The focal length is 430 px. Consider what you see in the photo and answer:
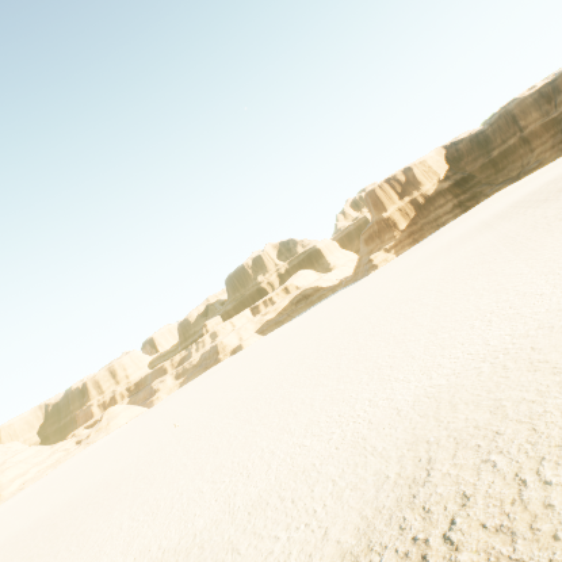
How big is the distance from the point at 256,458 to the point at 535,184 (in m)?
54.7

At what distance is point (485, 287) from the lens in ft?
53.6

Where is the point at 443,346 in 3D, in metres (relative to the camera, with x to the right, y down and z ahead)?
(4.43, 1.75, 12.48)

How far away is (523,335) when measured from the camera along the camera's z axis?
978 cm

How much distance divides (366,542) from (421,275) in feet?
93.4

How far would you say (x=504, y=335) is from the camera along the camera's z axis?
1046 cm

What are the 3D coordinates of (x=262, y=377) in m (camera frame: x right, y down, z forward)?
(-1.46, 6.71, 31.19)

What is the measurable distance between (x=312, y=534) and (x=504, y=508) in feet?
10.0

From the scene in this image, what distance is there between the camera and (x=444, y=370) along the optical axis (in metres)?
10.6

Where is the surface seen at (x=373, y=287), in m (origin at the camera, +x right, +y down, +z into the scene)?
(10.39, 0.64, 50.89)

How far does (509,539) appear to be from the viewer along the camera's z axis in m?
4.73

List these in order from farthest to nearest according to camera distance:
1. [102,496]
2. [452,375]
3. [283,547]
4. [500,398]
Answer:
1. [102,496]
2. [452,375]
3. [500,398]
4. [283,547]

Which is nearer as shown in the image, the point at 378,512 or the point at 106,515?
the point at 378,512

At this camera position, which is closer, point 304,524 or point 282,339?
point 304,524

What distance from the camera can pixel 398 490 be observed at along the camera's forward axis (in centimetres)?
678

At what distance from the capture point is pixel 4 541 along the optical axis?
2879 cm

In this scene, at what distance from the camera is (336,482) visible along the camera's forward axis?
8.25 metres

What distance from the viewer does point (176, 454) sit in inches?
842

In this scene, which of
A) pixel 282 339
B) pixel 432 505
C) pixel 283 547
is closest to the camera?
pixel 432 505

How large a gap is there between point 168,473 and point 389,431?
12.3 m

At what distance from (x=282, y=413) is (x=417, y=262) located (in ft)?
117

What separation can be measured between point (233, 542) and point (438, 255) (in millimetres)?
36742

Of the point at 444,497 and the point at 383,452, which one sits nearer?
the point at 444,497
